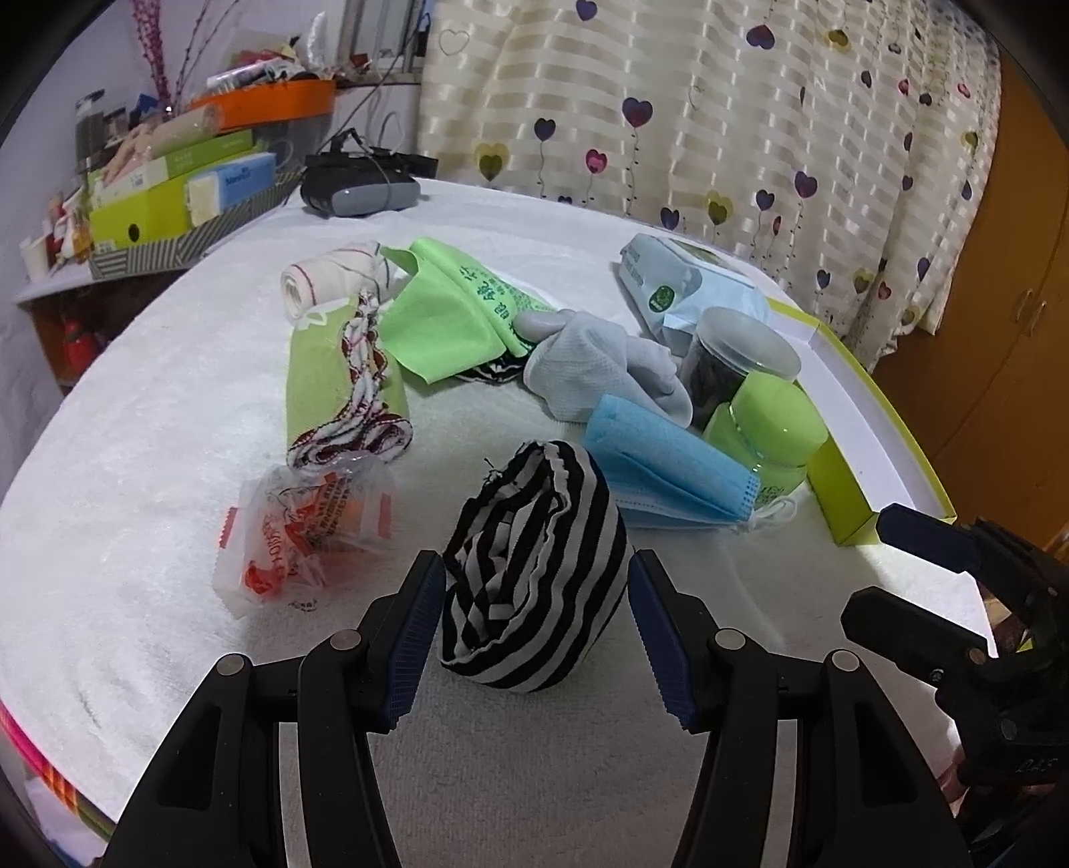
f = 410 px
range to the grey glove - 191 mm
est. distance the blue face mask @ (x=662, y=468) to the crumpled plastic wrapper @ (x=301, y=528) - 139 mm
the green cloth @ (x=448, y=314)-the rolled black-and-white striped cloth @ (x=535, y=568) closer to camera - the rolled black-and-white striped cloth
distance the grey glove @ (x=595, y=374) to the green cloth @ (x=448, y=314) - 77 mm
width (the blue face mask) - 48 mm
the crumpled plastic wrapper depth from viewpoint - 118 mm
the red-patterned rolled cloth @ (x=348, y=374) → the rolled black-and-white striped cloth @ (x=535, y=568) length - 107 mm
